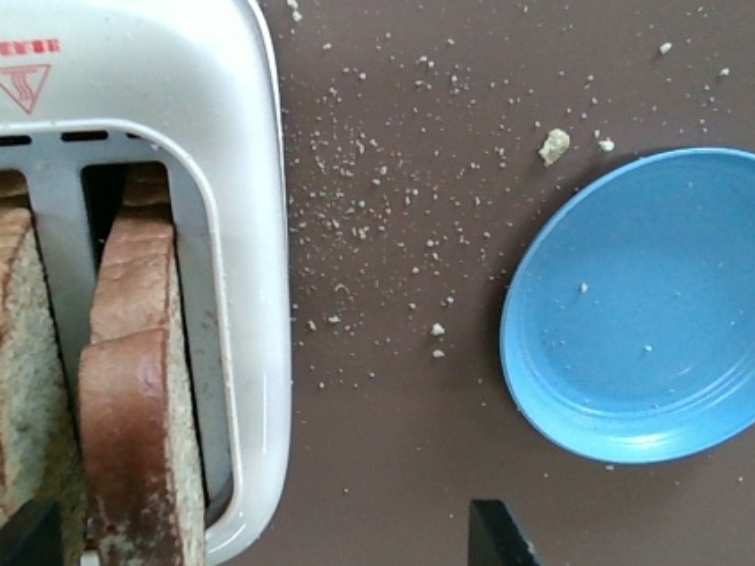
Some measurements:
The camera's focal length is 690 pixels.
Query: Is the blue plate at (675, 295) positioned to the left or right of the gripper in this frame?
Result: Right
Query: Moving forward 10cm along where it's aimed, does the hand stay short of the blue plate? Write 1 for yes and 0 for no.
Result: 1
